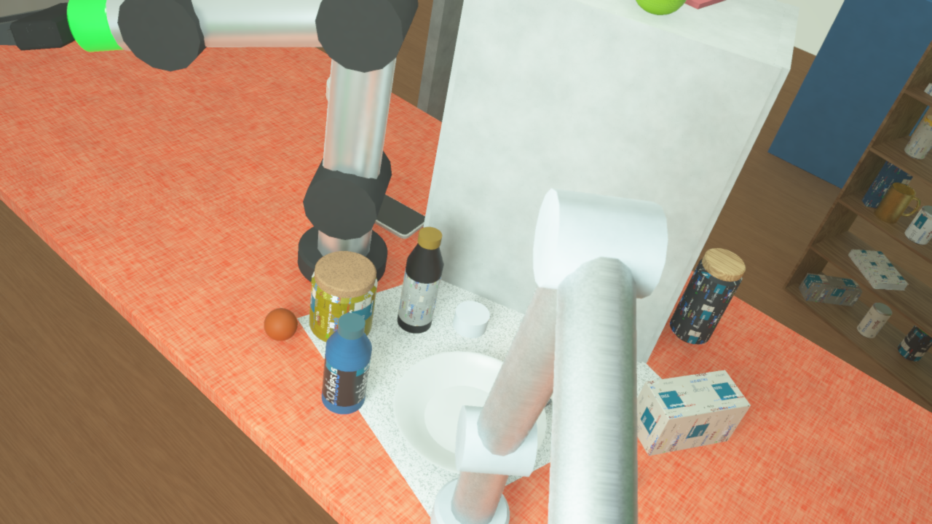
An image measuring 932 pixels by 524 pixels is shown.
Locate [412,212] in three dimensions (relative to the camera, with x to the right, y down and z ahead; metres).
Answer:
(-0.088, -0.082, 1.231)

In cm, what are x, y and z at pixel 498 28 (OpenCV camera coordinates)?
(3.8, -27.3, 87.3)

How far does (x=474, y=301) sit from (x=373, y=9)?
0.430 meters

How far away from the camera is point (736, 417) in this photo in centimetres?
94.6

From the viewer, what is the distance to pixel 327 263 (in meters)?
0.956

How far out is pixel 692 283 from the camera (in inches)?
42.15

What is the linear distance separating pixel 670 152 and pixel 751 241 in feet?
7.808

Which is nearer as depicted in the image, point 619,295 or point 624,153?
point 619,295

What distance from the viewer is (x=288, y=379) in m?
0.934

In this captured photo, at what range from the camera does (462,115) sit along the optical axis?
95.6 centimetres

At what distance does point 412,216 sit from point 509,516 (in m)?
0.558

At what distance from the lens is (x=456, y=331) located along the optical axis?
104.9cm

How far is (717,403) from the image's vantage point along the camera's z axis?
92.8 centimetres

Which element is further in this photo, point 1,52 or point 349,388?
point 1,52

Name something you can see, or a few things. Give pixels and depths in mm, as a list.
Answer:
- jar (707, 295): 1053 mm

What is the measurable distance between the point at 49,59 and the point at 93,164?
0.367 metres

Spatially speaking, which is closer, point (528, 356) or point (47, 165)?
point (528, 356)

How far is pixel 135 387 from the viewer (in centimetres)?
199.7
